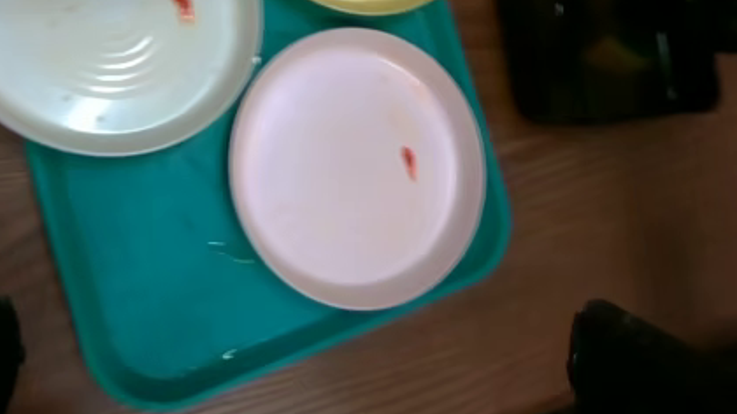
The gap from the gripper tips to the tray seen at (153, 297) is around 26.6 cm.
